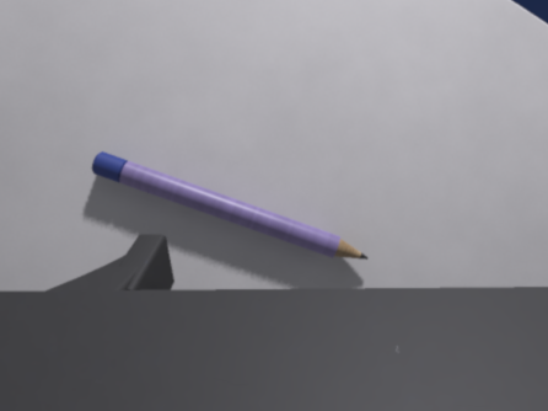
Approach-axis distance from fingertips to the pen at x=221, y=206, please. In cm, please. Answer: 8.8 cm
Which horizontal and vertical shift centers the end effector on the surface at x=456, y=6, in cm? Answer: Right by 5.2 cm, up by 4.4 cm
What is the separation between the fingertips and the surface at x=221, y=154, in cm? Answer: 12.6 cm
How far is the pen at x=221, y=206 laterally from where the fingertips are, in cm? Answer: Left by 5.9 cm
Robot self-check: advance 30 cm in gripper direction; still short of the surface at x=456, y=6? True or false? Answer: False
